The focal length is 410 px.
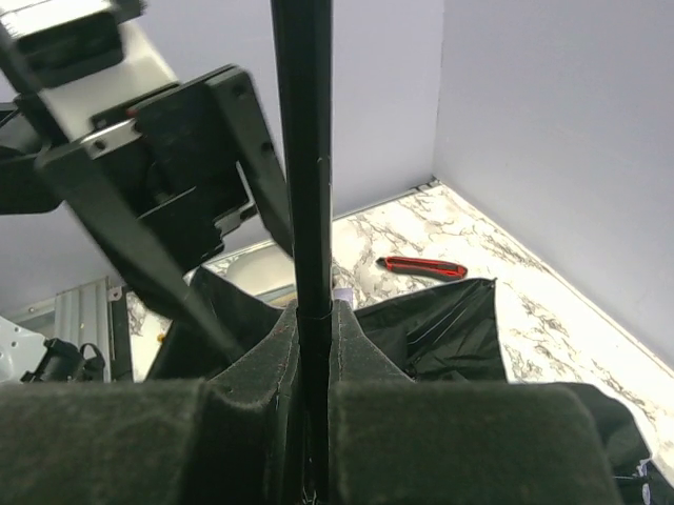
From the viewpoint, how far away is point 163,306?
0.643ft

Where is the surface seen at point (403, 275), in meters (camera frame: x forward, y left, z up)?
(0.750, -0.116, -0.037)

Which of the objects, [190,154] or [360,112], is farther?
[360,112]

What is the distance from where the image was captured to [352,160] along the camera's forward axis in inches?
34.45

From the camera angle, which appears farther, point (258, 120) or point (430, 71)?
point (430, 71)

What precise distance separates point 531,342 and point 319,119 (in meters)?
0.650

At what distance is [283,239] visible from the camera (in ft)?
0.719

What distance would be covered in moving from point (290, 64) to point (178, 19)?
651mm

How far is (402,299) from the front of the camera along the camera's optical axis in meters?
0.665

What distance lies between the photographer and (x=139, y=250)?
18.9 cm

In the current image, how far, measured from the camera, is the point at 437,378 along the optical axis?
594mm

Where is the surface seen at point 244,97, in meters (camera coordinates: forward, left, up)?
(0.208, 0.048, 0.079)

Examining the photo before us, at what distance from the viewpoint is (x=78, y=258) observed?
75.3 cm

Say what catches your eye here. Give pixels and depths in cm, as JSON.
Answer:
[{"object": "shaft", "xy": [304, 158], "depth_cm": 7.7}]

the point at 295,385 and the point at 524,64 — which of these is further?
the point at 524,64

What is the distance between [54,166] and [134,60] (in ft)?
0.207

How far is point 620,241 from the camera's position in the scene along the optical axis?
595 mm

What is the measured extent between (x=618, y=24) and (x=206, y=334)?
596 mm
